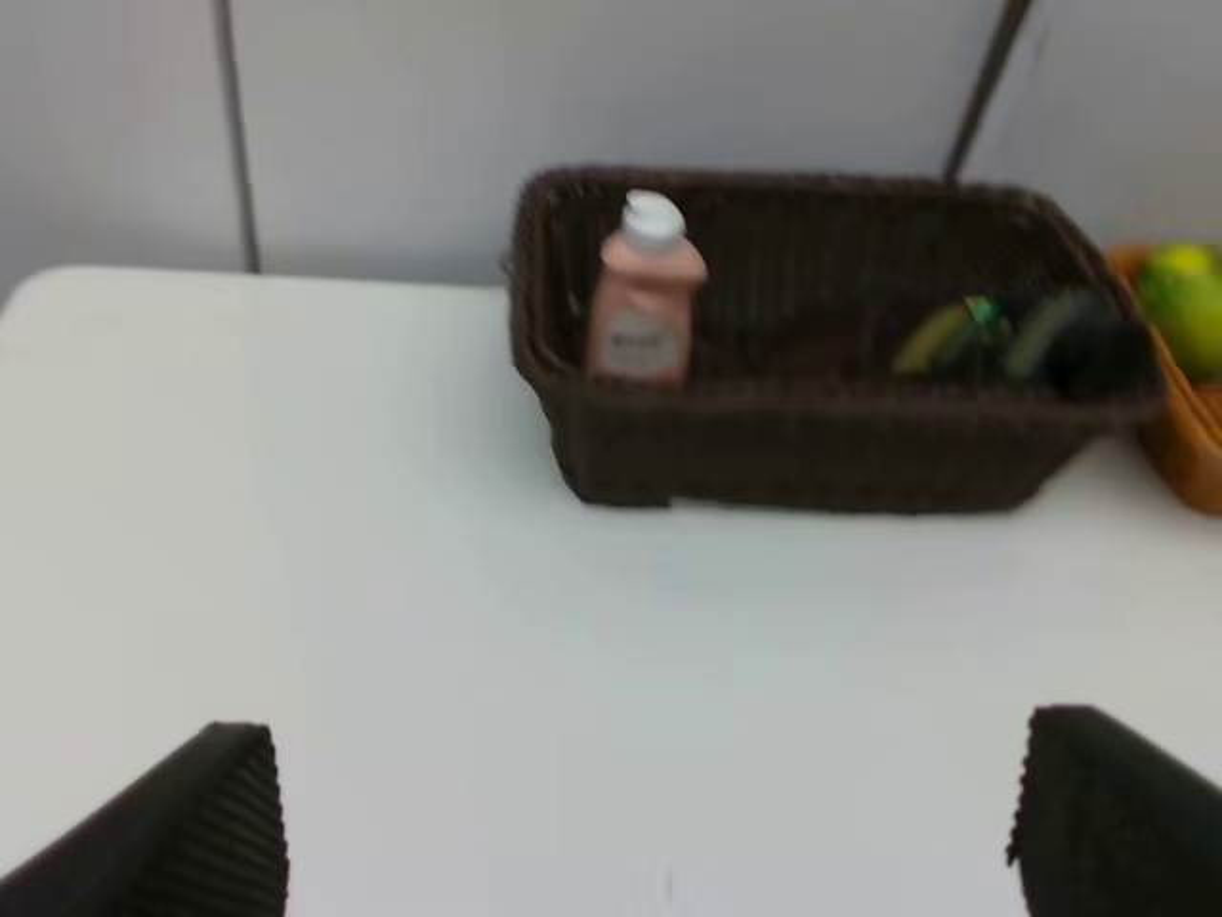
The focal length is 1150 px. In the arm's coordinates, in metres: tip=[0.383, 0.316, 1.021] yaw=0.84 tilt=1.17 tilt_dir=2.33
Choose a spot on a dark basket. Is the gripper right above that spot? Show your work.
Dark basket: at (821, 430)
Where the gripper would land: below the picture
Error right in the picture ≈ 0.129 m
Error up in the picture ≈ 0.298 m
Picture right, in the arm's axes = (cos(yaw), sin(yaw)) = (cos(0.84), sin(0.84)) = (0.667, 0.745)
Picture up, in the arm's axes = (-sin(yaw), cos(yaw)) = (-0.745, 0.667)
Move = error right × picture right + error up × picture up = 0.129 × (0.667, 0.745) + 0.298 × (-0.745, 0.667) = (-0.136, 0.295) m
Target = tip + move = (0.383, 0.316) + (-0.136, 0.295) = (0.247, 0.611) m
Distance to move = √((-0.136)² + 0.295²) = 0.325 m
Lined up (within 0.02 m)? 0.325 ≥ 0.02, so no
